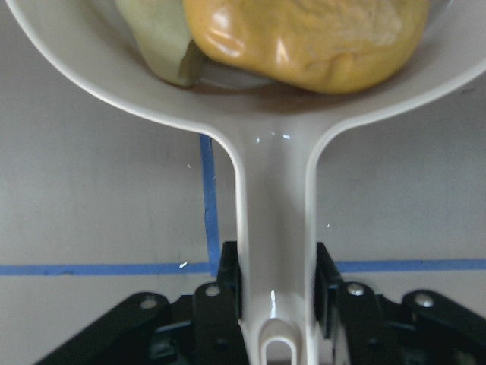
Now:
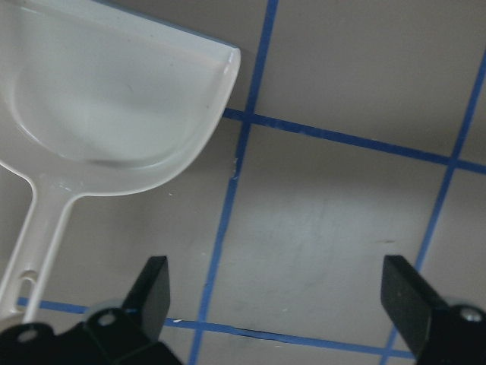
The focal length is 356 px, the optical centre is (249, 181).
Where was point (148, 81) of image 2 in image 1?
out of view
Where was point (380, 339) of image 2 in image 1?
[472, 249]
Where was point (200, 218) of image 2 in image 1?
hidden
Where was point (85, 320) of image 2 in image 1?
on the gripper
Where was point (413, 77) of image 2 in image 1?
out of view
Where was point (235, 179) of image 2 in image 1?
hidden
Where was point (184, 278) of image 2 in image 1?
[166, 199]
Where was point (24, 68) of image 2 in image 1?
out of view
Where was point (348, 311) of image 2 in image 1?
[412, 213]
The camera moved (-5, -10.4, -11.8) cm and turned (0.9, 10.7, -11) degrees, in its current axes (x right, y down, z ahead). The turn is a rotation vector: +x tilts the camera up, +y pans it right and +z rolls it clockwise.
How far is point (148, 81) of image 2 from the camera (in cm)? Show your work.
Match in image 1: out of view, so can't triangulate
Depth ~ 33.8 cm
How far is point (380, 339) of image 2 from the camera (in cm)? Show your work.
Match in image 1: (472, 249)
Lens distortion: small
Without the rotation = (472, 249) rotated by (-0.9, -10.7, 11) degrees = (374, 281)
Shift in y = 281 - 339 = -58 px
Pixels from centre = 281 - 181 = 100 px
Depth = (focal length * move down - pixels from centre * move ahead) / shift = (356 * (-10.4) - 100 * (-11.8)) / (-58) = (-3702.4 - (-1180)) / (-58) = -2522.4 / (-58) = 43.5 cm
